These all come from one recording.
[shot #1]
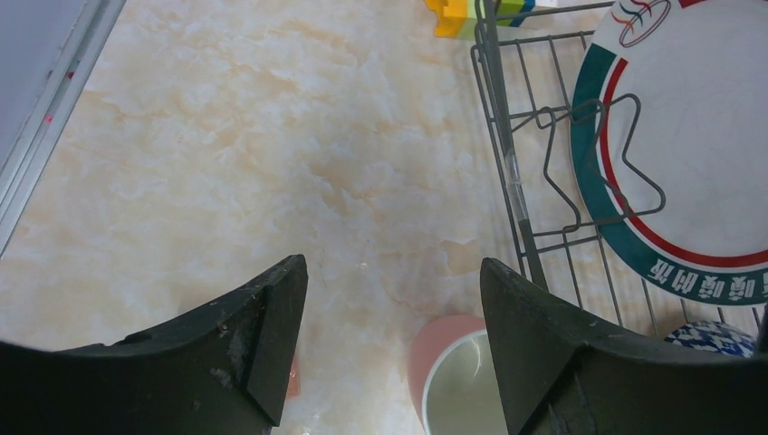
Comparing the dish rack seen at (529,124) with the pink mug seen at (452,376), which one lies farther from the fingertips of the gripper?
The dish rack.
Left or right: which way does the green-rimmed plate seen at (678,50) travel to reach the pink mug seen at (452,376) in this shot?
Left.
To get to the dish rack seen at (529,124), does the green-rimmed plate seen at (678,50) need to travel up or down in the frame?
Down.
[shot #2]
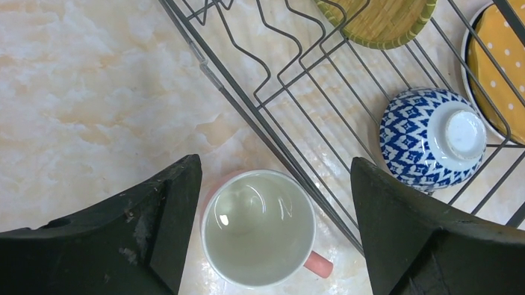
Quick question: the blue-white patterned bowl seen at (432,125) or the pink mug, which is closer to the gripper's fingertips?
The pink mug.
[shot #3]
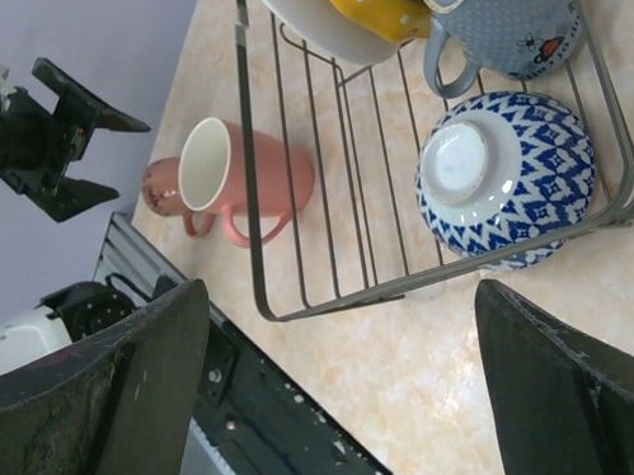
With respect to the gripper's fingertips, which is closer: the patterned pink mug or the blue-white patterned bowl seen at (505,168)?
The blue-white patterned bowl.
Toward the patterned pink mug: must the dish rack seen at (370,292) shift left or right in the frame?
Left.
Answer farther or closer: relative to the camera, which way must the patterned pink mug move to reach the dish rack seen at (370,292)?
Closer.
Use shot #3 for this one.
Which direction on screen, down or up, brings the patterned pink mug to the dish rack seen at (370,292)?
Down.
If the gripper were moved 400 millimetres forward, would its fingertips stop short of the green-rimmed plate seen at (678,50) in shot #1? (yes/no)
No.
